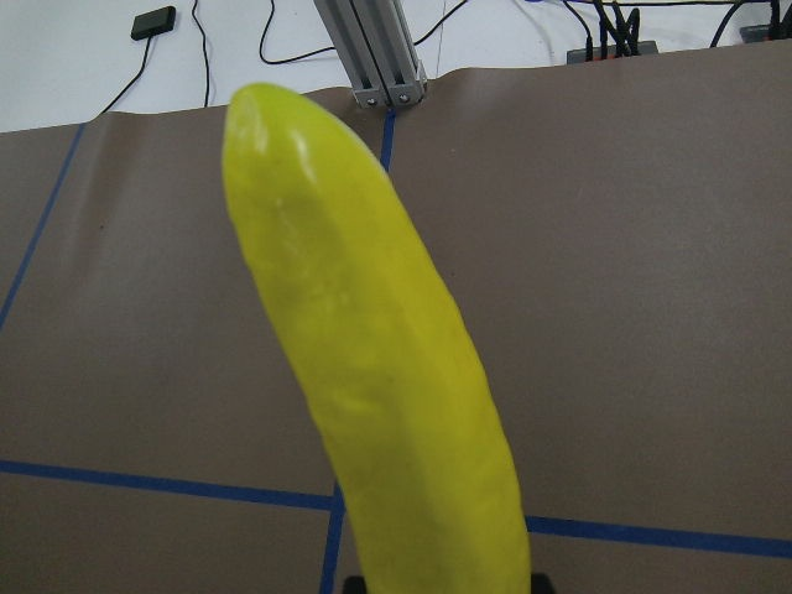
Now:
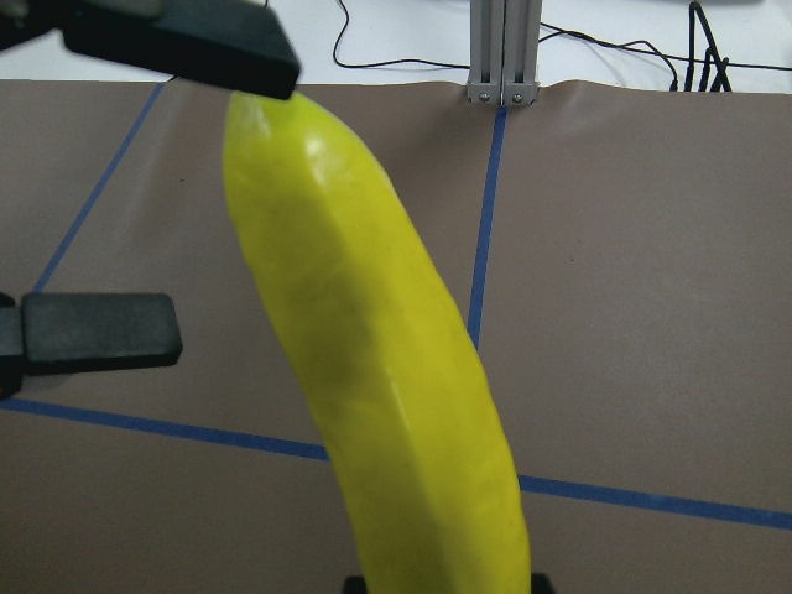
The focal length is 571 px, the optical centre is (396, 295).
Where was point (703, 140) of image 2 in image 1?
[592, 120]
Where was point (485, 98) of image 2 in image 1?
[373, 103]
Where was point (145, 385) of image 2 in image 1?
[77, 437]
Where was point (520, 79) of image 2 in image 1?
[401, 81]
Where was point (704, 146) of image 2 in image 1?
[593, 127]
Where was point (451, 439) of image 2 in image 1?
moved
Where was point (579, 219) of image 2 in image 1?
[461, 227]
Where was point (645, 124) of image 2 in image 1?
[534, 108]
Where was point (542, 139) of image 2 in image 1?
[430, 140]
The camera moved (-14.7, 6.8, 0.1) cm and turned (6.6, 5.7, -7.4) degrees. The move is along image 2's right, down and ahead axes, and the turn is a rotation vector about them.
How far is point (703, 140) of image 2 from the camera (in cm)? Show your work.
In image 1: (592, 120)
Lens distortion: small
Without the rotation = (592, 120) rotated by (-6.6, -5.7, 7.4) degrees = (542, 215)
Shift in x = 542 - 703 = -161 px
Pixels from centre = 542 - 396 = 146 px
Depth = (focal length * move right - pixels from centre * move ahead) / shift = (571 * (-14.7) - 146 * 0.1) / (-161) = (-8393.7 - 14.6) / (-161) = -8408.3 / (-161) = 52.2 cm
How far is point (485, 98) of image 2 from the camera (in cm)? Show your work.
In image 1: (373, 103)
Lens distortion: small
Without the rotation = (373, 103) rotated by (-6.6, -5.7, 7.4) degrees = (338, 168)
Shift in x = 338 - 485 = -147 px
Pixels from centre = 338 - 396 = -58 px
Depth = (focal length * move right - pixels from centre * move ahead) / shift = (571 * (-14.7) - (-58) * 0.1) / (-147) = (-8393.7 - (-5.8)) / (-147) = -8387.9 / (-147) = 57.1 cm
